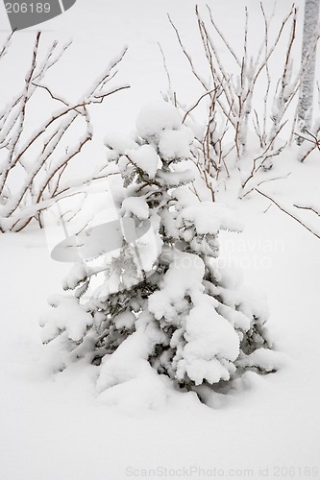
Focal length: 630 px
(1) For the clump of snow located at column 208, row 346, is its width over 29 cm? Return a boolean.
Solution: False
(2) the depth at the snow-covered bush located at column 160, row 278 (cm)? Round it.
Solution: About 196 cm.
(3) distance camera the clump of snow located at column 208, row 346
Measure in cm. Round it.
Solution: The camera is 180 cm from the clump of snow located at column 208, row 346.
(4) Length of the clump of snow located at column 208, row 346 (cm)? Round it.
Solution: around 24 cm
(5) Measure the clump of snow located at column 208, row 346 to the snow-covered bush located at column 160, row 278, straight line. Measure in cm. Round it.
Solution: ~28 cm
